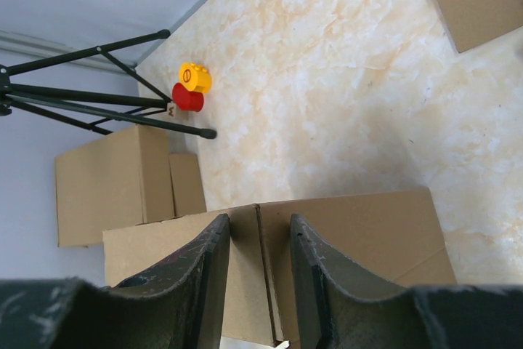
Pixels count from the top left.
Prompt: How wide is the yellow block at [195, 76] where the fingers would close on it? Roughly is fine. Write numbers in words.
Response: six centimetres

Prompt: What's the straight distance from the yellow block at [195, 76] over to the tripod at [9, 94]? Roughly is fine. Write numbers in words.
Response: twenty-seven centimetres

Prompt: Estimate the distance between the camera and the yellow block at [195, 76]. Roughly is fine. Write numbers in words.
Response: fifty-five centimetres

Prompt: At what distance from the camera does the tripod at [9, 94] appear? Roughly is fine. Write numbers in words.
Response: forty-four centimetres

